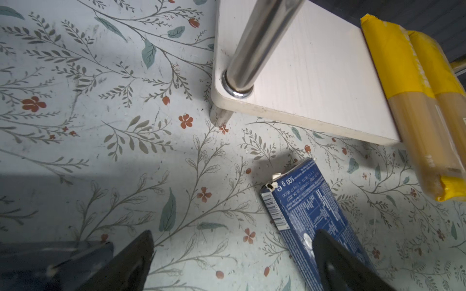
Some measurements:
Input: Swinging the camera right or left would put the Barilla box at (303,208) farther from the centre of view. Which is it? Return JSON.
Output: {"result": "left"}
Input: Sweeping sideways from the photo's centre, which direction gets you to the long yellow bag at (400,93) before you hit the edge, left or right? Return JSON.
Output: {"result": "right"}
